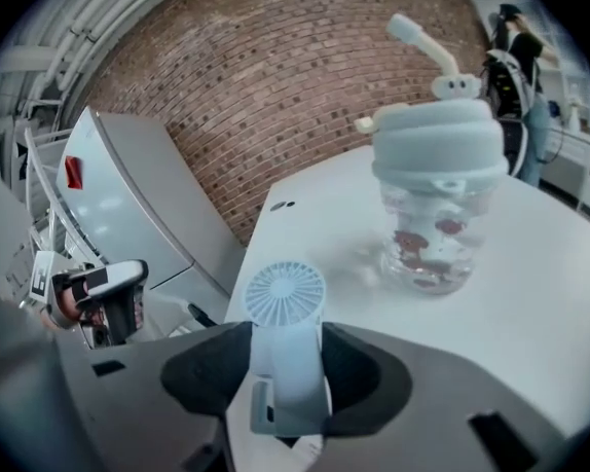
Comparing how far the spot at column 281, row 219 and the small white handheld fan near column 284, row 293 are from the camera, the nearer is the small white handheld fan near column 284, row 293.
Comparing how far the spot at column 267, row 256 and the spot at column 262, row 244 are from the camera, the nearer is the spot at column 267, row 256.
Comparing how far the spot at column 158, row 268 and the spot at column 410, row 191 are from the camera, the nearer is the spot at column 410, row 191.
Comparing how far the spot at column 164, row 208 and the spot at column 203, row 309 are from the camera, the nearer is the spot at column 164, row 208.
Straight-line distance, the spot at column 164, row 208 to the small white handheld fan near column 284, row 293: 75.0 cm.
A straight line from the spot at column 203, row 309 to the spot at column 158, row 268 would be 32.3 cm long.
